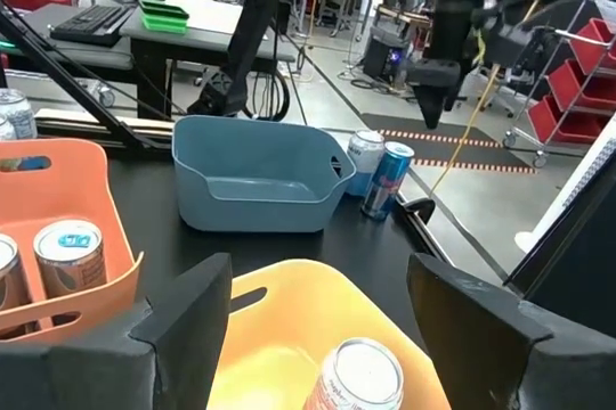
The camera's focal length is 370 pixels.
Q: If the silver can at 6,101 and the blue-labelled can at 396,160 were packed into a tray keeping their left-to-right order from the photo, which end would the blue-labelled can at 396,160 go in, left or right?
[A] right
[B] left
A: A
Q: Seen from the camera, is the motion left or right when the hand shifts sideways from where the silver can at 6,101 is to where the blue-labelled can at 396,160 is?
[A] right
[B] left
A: A
